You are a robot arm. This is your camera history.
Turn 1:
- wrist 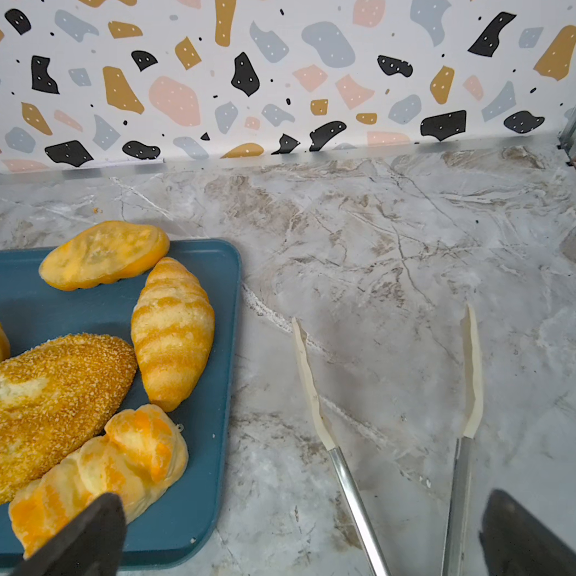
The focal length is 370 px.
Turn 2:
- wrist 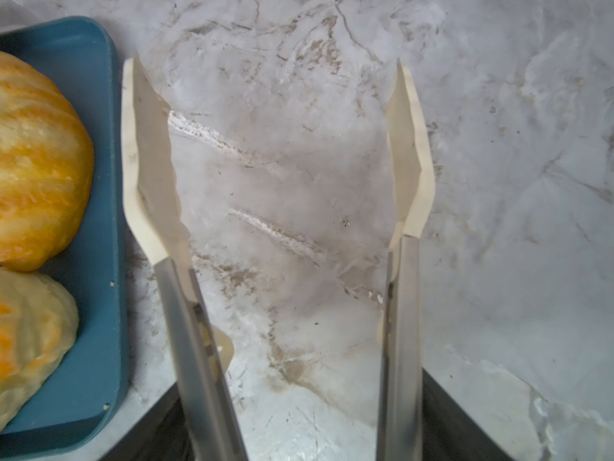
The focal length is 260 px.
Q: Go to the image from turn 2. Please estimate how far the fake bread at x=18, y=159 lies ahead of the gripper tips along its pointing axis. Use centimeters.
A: Something like 8.3 centimetres.
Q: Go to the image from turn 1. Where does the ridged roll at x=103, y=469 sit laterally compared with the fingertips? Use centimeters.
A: It comes to 12.8 centimetres to the left.
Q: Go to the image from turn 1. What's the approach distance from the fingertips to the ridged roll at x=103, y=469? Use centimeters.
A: 10.9 centimetres.
